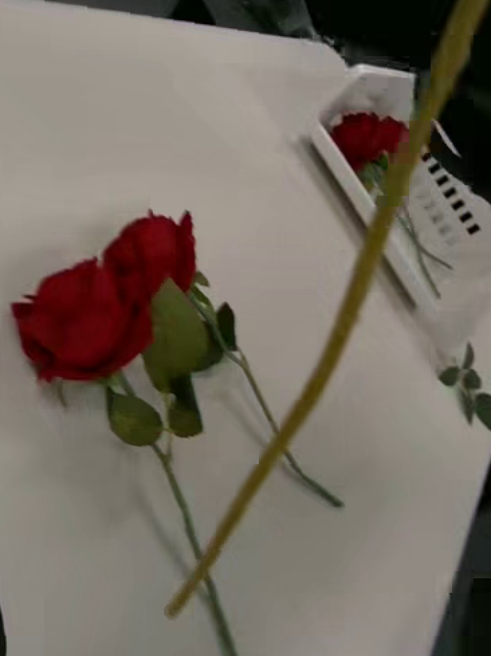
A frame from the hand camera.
Give the depth of the point at 99,43 relative to the camera.
1. 35.1 inches 2. 21.6 inches
Answer: 2
Could you check if the point at 250,180 is closer to the camera than 10 inches?
1. No 2. Yes
Answer: 1
How much distance lies between the point at 246,205 and the point at 99,43, point to point?
1. 29.2 inches 2. 13.3 inches 3. 19.7 inches 4. 9.0 inches
Answer: 4
which is deeper the point at 283,635 or the point at 239,330
1. the point at 283,635 2. the point at 239,330
Answer: 2
